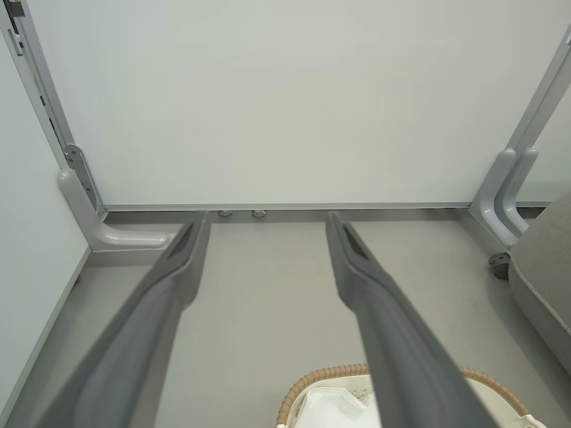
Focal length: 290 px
Estimate depth: point (347, 384). Give it in centimetres. A rough figure will do. Write numbers in words.
=> Thirty-seven centimetres
Which is nearer to the camera, would you say: point (37, 25) or point (417, 176)?
=> Point (37, 25)
Relative to the camera, is point (223, 325) farther off than point (12, 128)? Write 1 for yes and 0 for no.
=> 1
Could you estimate how far point (192, 88) is from the camera (centimetres)? A rough figure will do. Write numbers in words.
=> Fifty-one centimetres
I want to know how far point (257, 160) is from the camera. Give it in centimetres. A rough figure will do. Write numbers in words.
=> Sixty-two centimetres
distance from point (347, 384) to point (37, 25) (centimetres)? A rough figure will do. Write numbers in words.
=> Seventy centimetres
Point (417, 176) and point (12, 128): distance (centimetres)? A rough figure will do. Write numbers in words.
=> Seventy-six centimetres
